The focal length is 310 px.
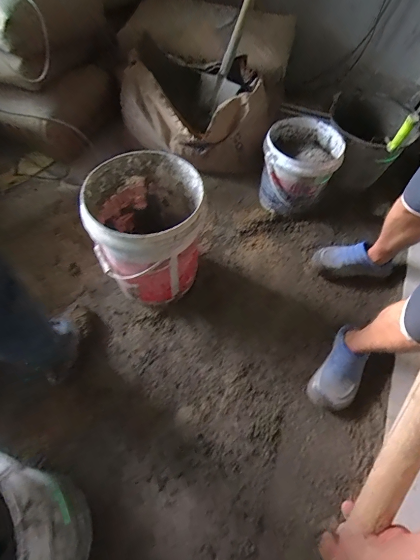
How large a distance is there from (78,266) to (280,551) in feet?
3.024

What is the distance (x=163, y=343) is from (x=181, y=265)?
243mm

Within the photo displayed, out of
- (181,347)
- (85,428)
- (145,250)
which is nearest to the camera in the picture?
(145,250)

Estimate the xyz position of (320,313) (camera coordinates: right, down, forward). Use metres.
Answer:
(0.349, 0.105, 0.989)

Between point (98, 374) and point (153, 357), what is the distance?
0.496 ft

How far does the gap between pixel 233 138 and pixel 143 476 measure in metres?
1.049

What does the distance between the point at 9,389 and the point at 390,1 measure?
1953mm

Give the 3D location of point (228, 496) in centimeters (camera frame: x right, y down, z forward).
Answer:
(4.4, 50.2, 72.8)

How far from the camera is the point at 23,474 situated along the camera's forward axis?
0.466 meters

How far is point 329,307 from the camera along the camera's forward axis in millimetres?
1000

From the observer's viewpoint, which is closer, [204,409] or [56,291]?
[204,409]

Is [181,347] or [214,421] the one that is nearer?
[214,421]

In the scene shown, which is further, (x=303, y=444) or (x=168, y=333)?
(x=168, y=333)

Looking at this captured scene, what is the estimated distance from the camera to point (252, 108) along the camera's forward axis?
1095 millimetres

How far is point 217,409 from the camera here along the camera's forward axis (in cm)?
82.1

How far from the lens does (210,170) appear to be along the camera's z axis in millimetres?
1225

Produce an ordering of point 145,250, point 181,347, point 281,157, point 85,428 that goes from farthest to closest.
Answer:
point 281,157, point 181,347, point 85,428, point 145,250

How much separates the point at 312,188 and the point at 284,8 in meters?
0.721

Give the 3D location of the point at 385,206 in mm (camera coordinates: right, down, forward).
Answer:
(702, -291, 1254)

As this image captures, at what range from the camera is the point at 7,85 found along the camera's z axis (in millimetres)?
1006

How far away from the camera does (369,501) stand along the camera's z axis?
0.336 meters

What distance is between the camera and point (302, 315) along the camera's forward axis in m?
0.982

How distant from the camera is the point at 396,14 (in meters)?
1.313
